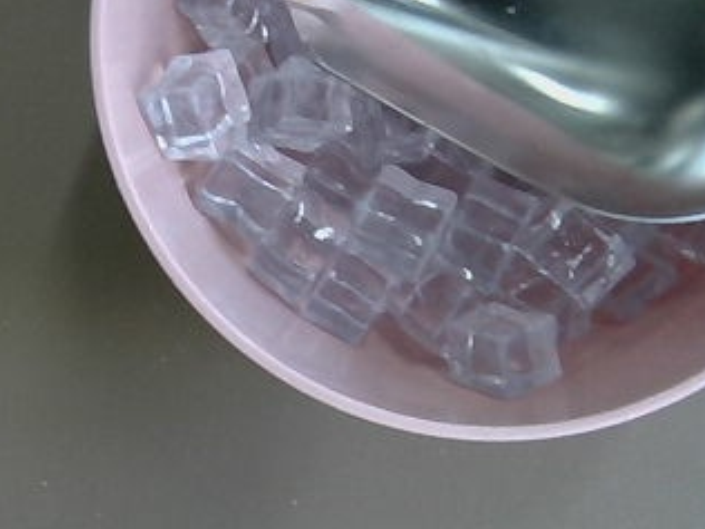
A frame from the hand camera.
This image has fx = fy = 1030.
| nearer item, the surface at (431,527) vs the surface at (487,418) | surface at (487,418) |
| measured distance the surface at (172,5) to the surface at (487,418) (centimetres) | 15.3 |
| the surface at (665,376) to the surface at (326,353) straight line (centimetres) | 9.3 |
| farthest of the surface at (665,376) and the surface at (27,275) | surface at (27,275) |
